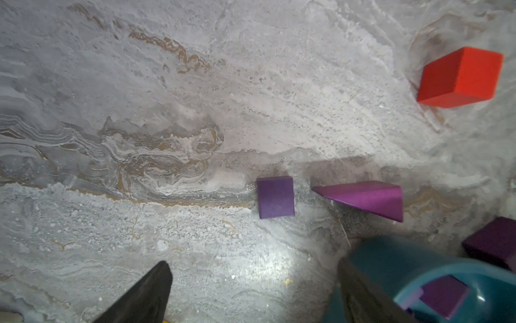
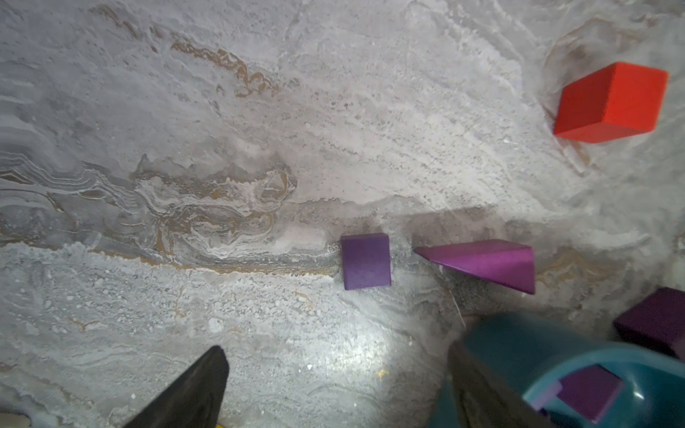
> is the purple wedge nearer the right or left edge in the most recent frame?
right
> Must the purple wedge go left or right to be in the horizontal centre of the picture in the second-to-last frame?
left
